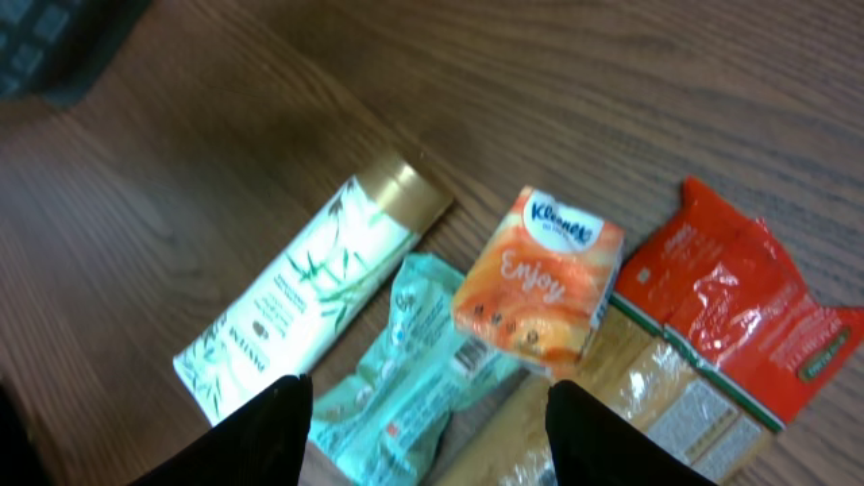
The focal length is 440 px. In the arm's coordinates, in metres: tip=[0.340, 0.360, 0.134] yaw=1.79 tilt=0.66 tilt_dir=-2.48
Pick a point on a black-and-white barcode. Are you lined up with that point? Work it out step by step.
Black-and-white barcode: pixel (473, 357)
Spot straight below the gripper: (500, 358)
Error right in the picture ≈ -0.017 m
Error up in the picture ≈ -0.001 m
Picture right, in the arm's axes = (cos(yaw), sin(yaw)) = (cos(1.79), sin(1.79)) = (-0.217, 0.976)
Picture up, in the arm's axes = (-sin(yaw), cos(yaw)) = (-0.976, -0.217)
Move = error right × picture right + error up × picture up = -0.017 × (-0.217, 0.976) + (-0.001) × (-0.976, -0.217) = (0.005, -0.016) m
Target = tip + move = (0.340, 0.360) + (0.005, -0.016) = (0.345, 0.344) m
Length of the move = √(0.005² + (-0.016)²) = 0.017 m
Lined up (within 0.02 m)? 0.017 < 0.02, so yes
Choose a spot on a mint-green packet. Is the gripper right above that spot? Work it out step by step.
Mint-green packet: pixel (429, 370)
Spot straight below the gripper: (500, 358)
Error right in the picture ≈ -0.037 m
Error up in the picture ≈ -0.008 m
Picture right, in the arm's axes = (cos(yaw), sin(yaw)) = (cos(1.79), sin(1.79)) = (-0.217, 0.976)
Picture up, in the arm's axes = (-sin(yaw), cos(yaw)) = (-0.976, -0.217)
Move = error right × picture right + error up × picture up = -0.037 × (-0.217, 0.976) + (-0.008) × (-0.976, -0.217) = (0.016, -0.034) m
Target = tip + move = (0.340, 0.360) + (0.016, -0.034) = (0.356, 0.326) m
Length of the move = √(0.016² + (-0.034)²) = 0.038 m
Lined up (within 0.02 m)? 0.038 ≥ 0.02, so no
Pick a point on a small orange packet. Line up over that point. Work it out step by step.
Small orange packet: pixel (532, 296)
Spot straight below the gripper: (500, 358)
Error right in the picture ≈ 0.014 m
Error up in the picture ≈ 0.027 m
Picture right, in the arm's axes = (cos(yaw), sin(yaw)) = (cos(1.79), sin(1.79)) = (-0.217, 0.976)
Picture up, in the arm's axes = (-sin(yaw), cos(yaw)) = (-0.976, -0.217)
Move = error right × picture right + error up × picture up = 0.014 × (-0.217, 0.976) + 0.027 × (-0.976, -0.217) = (-0.029, 0.008) m
Target = tip + move = (0.340, 0.360) + (-0.029, 0.008) = (0.311, 0.368) m
Length of the move = √((-0.029)² + 0.008²) = 0.030 m
Lined up before the move (within 0.02 m)? 0.030 ≥ 0.02, so no
